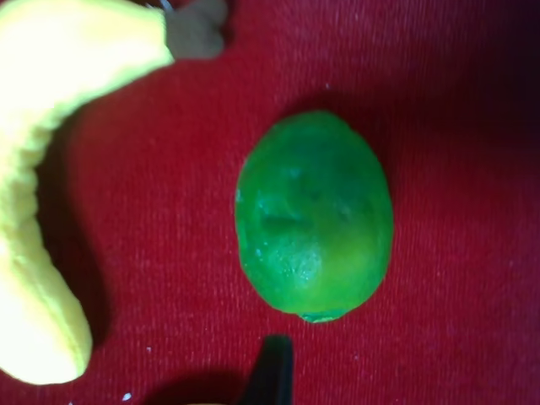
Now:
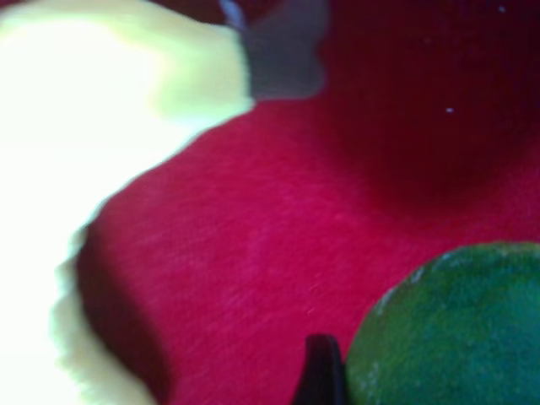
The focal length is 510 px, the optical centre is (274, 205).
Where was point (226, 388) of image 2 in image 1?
[169, 309]
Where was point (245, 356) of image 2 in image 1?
[186, 277]
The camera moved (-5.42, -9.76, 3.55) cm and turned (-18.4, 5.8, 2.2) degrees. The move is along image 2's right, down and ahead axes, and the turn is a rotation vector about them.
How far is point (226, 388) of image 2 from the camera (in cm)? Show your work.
In image 1: (169, 309)
Lens distortion: small
Corrected for the turn = (169, 309) rotated by (18.4, -5.8, -2.2) degrees = (116, 149)
Shift in y = 149 − 388 = -239 px
Pixels from centre = 149 − 205 = -56 px
Depth = (focal length × move down − pixels from centre × move ahead) ÷ shift = (510 × (-9.76) − (-56) × 3.55) ÷ (-239) = (-4977.6 − (-198.8)) ÷ (-239) = -4778.8 ÷ (-239) = 20.0 cm
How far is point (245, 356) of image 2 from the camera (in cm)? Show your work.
In image 1: (186, 277)
Lens distortion: small
Corrected for the turn = (186, 277) rotated by (18.4, -5.8, -2.2) degrees = (130, 116)
Shift in y = 116 − 356 = -240 px
Pixels from centre = 116 − 205 = -89 px
Depth = (focal length × move down − pixels from centre × move ahead) ÷ shift = (510 × (-9.76) − (-89) × 3.55) ÷ (-240) = (-4977.6 − (-315.95)) ÷ (-240) = -4661.65 ÷ (-240) = 19.4 cm
